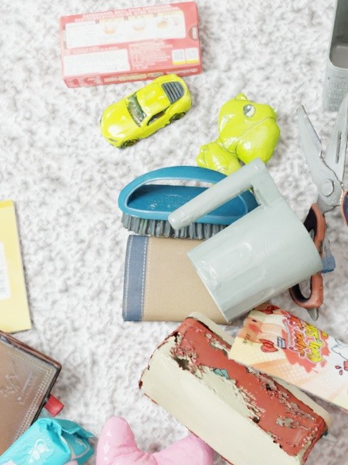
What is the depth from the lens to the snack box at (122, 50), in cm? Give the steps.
Edge pixels: (61, 53), (200, 37)
Actual span across the view ≈ 15.3 cm
Span in pixels = √((200 - 61)² + (53 - 37)²) = 140 px
Focal length ≈ 730 px
Depth = focal length × actual span / span in pixels = 730 × 15.3 / 140 = 79.8 cm
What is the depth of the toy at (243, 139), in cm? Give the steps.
Edge pixels: (257, 103), (226, 175)
Actual span across the view ≈ 8.2 cm
Span in pixels = √((257 - 226)² + (175 - 103)²) = 78 px
Depth = focal length × actual span / span in pixels = 730 × 8.2 / 78 = 76.7 cm
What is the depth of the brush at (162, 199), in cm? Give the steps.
Edge pixels: (118, 197), (258, 205)
Actual span across the view ≈ 14.1 cm
Span in pixels = √((258 - 118)² + (205 - 197)²) = 140 px
Depth = focal length × actual span / span in pixels = 730 × 14.1 / 140 = 73.5 cm
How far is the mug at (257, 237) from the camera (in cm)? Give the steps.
Edge pixels: (213, 185), (277, 294)
Actual span across the view ≈ 11.9 cm
Span in pixels = √((277 - 213)² + (294 - 185)²) = 126 px
Depth = focal length × actual span / span in pixels = 730 × 11.9 / 126 = 68.9 cm
